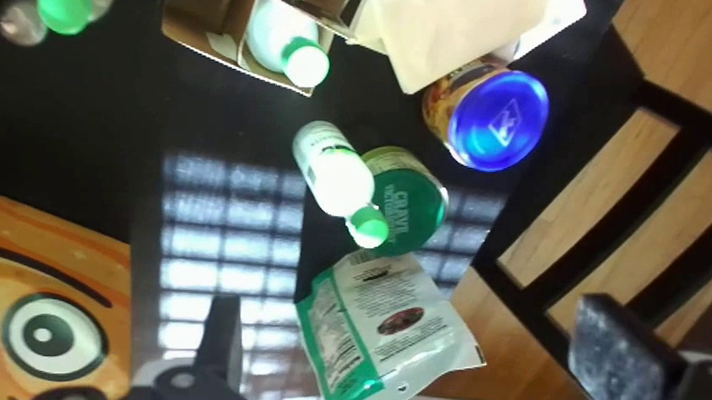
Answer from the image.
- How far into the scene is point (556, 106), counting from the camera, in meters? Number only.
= 0.646
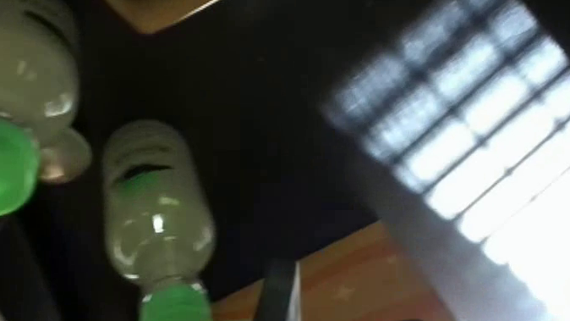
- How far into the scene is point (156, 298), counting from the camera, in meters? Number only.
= 0.242
